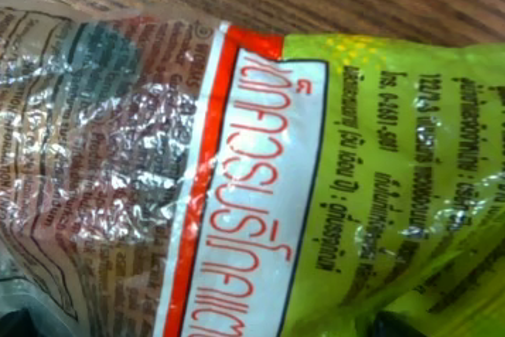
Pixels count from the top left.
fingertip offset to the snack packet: Left 0.0 in, up 1.7 in and back 0.6 in.
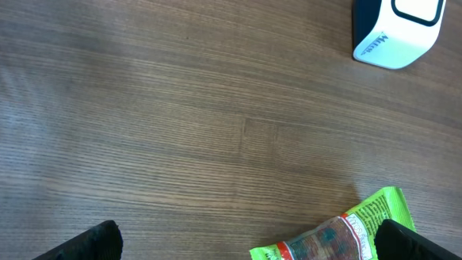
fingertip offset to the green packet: Right 2.9 in, down 5.0 in and forward 3.8 in.
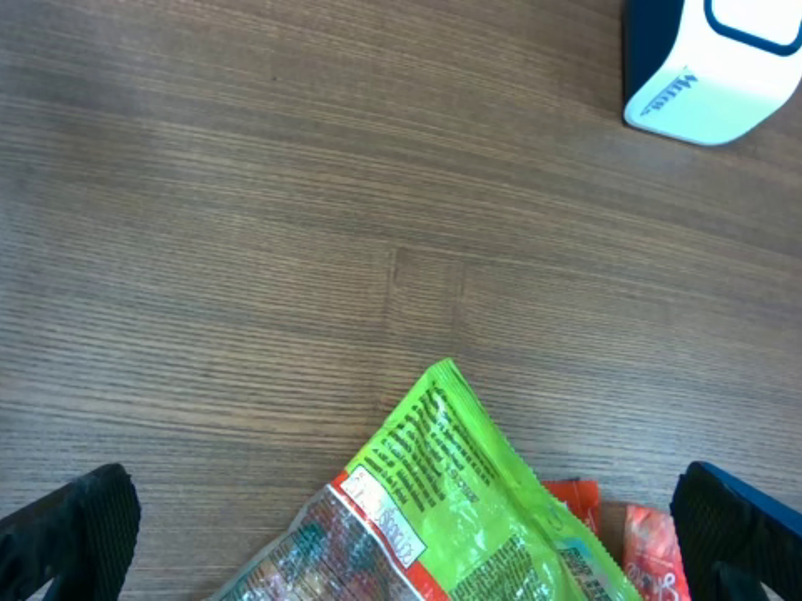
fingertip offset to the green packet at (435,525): Right 0.4 in, down 4.4 in and forward 3.6 in.
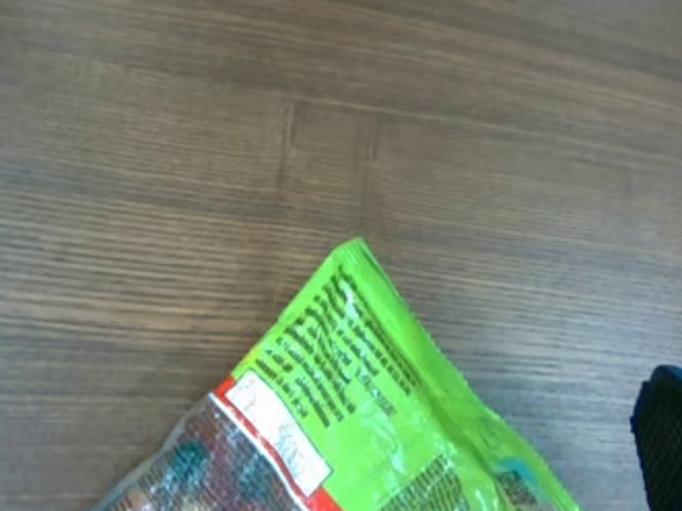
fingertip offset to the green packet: Right 0.5 in, down 4.3 in and forward 3.6 in.
